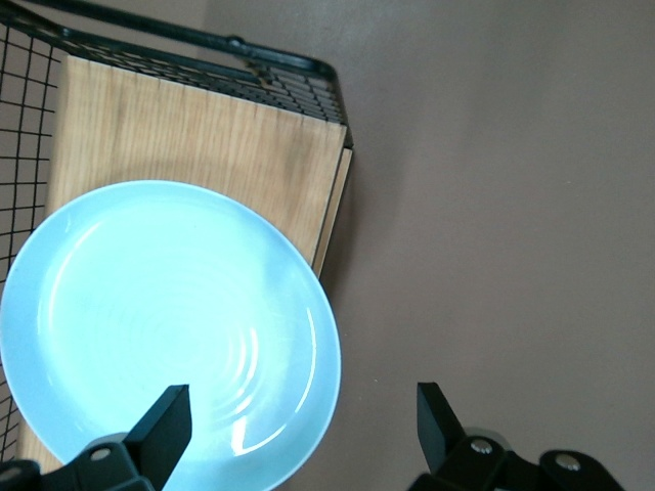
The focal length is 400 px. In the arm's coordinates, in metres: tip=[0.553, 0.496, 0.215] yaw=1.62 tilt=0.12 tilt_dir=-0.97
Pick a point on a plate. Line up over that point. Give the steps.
Plate: at (154, 285)
Going straight down, the gripper lands at: (317, 347)
Gap right in the picture ~ -0.087 m
Gap up in the picture ~ 0.031 m
Picture right, in the arm's axes = (cos(yaw), sin(yaw)) = (cos(1.62), sin(1.62)) = (-0.049, 0.999)
Picture up, in the arm's axes = (-sin(yaw), cos(yaw)) = (-0.999, -0.049)
Move = gap right * picture right + gap up * picture up = -0.087 * (-0.049, 0.999) + 0.031 * (-0.999, -0.049) = (-0.027, -0.088) m
Goal = tip + move = (0.553, 0.496) + (-0.027, -0.088) = (0.526, 0.408) m
Length of the move = sqrt((-0.027)**2 + (-0.088)**2) = 0.092 m
Lined up before moving (within 0.02 m)? 0.092 >= 0.02, so no
